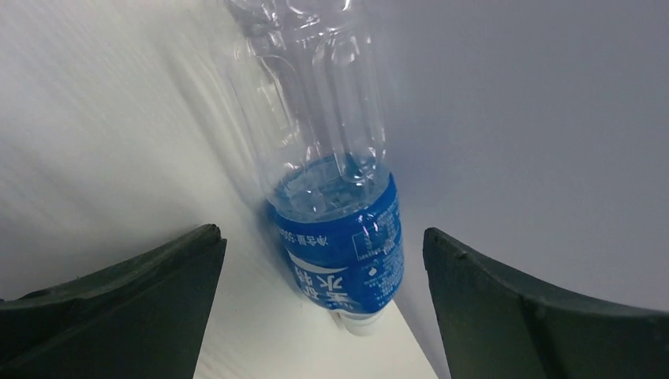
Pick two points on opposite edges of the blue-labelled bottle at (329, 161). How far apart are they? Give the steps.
Actual size ~ 6.9 cm
Opposite edges: (261, 173), (385, 152)
Apparent size = sqrt((385 - 261)**2 + (173 - 152)**2) = 126 px
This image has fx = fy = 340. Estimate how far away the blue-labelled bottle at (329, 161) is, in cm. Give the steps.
Depth = focal length * actual size / apparent size = 340 * 6.9 / 126 = 18.6 cm
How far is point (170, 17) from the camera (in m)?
0.138
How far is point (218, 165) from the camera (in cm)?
15.8
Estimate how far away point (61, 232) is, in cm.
11.1
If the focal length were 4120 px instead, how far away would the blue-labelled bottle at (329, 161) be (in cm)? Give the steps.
Depth = focal length * actual size / apparent size = 4120 * 6.9 / 126 = 225.6 cm
